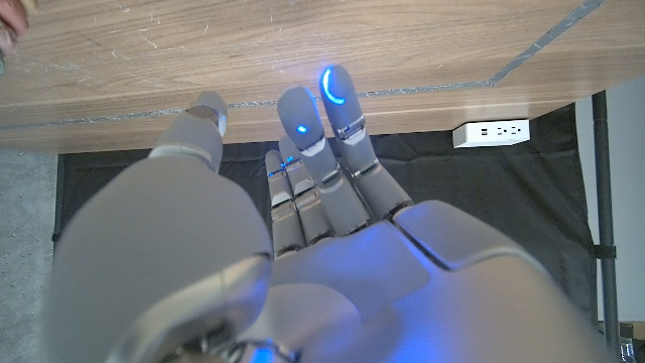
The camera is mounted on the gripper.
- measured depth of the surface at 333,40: 0.244 meters.
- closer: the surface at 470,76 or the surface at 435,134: The surface at 470,76.
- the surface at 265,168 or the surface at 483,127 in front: The surface at 483,127.
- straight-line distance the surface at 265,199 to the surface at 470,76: 0.531 meters.
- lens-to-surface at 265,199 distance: 0.659 meters.
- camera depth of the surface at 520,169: 0.565 meters.
